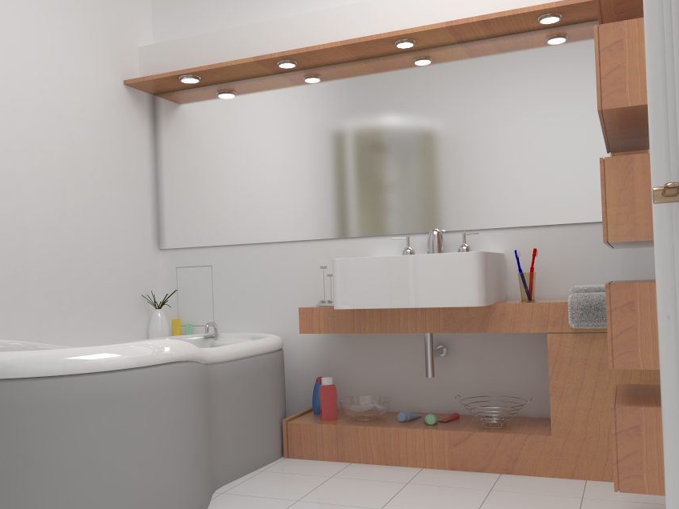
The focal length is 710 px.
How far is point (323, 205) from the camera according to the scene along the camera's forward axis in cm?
365

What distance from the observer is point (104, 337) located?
3571mm

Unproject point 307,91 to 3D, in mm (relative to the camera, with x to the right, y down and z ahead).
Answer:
(-164, -843, 3692)

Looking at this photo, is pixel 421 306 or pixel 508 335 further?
pixel 508 335

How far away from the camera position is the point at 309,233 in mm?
3679

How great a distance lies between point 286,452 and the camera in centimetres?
332

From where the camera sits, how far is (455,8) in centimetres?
328

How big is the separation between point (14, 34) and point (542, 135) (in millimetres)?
2404

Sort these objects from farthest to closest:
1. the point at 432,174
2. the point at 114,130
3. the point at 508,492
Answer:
the point at 114,130, the point at 432,174, the point at 508,492

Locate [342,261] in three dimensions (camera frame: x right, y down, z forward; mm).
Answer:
(12, 29, 3025)

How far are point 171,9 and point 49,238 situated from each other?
1574 mm

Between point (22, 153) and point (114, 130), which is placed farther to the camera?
point (114, 130)

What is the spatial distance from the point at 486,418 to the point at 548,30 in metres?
1.76

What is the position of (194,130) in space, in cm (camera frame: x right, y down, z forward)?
(-81, -69, 396)

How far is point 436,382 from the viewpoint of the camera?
11.2 feet

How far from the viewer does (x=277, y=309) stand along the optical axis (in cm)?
375

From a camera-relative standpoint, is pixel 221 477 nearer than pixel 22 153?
Yes

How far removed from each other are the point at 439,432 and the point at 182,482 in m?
1.17

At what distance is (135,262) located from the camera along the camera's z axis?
383 cm

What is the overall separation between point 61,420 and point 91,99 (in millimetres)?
1999

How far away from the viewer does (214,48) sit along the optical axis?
376 centimetres

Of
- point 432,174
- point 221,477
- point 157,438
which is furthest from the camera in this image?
point 432,174

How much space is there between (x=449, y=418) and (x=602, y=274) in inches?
36.8
